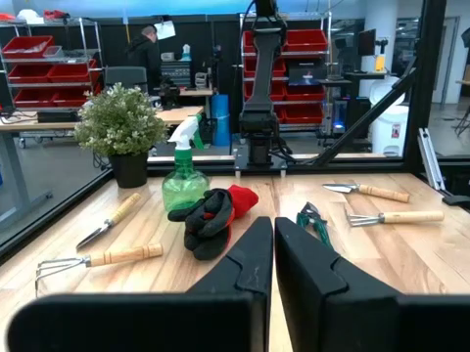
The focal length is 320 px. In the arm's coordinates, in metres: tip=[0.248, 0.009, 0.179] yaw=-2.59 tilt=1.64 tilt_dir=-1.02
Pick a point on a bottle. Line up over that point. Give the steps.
Bottle: at (185, 184)
Going straight down, the gripper lands: below the picture
Offset right in the picture ≈ -0.113 m
Offset up in the picture ≈ 0.397 m
Picture right, in the arm's axes = (cos(yaw), sin(yaw)) = (cos(-2.59), sin(-2.59)) = (-0.852, -0.524)
Picture up, in the arm's axes = (-sin(yaw), cos(yaw)) = (0.524, -0.852)
Move = offset right × picture right + offset up × picture up = -0.113 × (-0.852, -0.524) + 0.397 × (0.524, -0.852) = (0.304, -0.279) m
Goal = tip + move = (0.248, 0.009) + (0.304, -0.279) = (0.552, -0.270) m
Distance to move = √(0.304² + (-0.279)²) = 0.413 m
Lined up before the move (within 0.02 m)? 0.413 ≥ 0.02, so no
